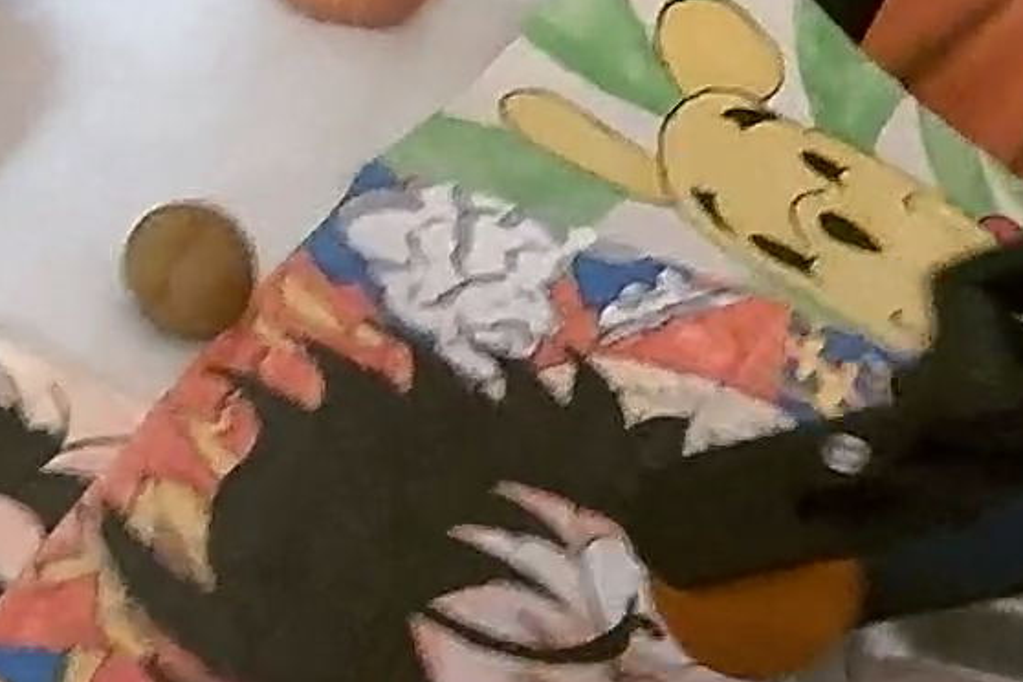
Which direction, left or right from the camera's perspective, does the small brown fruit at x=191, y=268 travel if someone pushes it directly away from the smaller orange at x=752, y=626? left
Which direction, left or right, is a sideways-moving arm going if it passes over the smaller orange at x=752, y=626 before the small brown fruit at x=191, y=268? left
